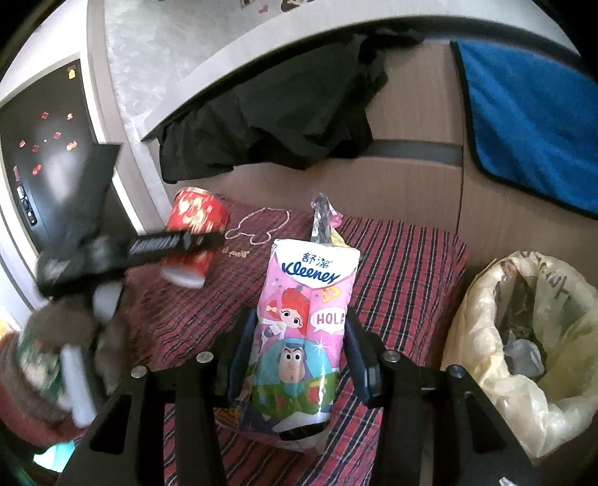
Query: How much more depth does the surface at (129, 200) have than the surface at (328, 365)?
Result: About 68.8 cm
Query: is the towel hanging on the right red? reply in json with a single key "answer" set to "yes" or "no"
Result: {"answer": "no"}
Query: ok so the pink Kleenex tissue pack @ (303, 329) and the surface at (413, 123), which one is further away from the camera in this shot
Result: The surface at (413, 123)
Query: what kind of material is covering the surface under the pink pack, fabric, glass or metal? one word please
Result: fabric
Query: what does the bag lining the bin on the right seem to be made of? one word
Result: plastic
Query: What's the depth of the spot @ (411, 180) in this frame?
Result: About 26.9 cm
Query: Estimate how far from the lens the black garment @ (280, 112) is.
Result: About 27.2 cm
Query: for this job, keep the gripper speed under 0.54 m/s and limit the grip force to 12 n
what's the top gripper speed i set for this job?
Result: 0.54 m/s
